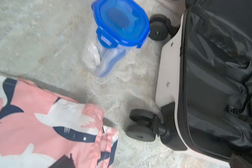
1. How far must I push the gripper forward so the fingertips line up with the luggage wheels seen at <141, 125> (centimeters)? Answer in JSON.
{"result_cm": 16.4}
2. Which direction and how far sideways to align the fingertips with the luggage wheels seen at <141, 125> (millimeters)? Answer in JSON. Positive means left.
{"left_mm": 14}
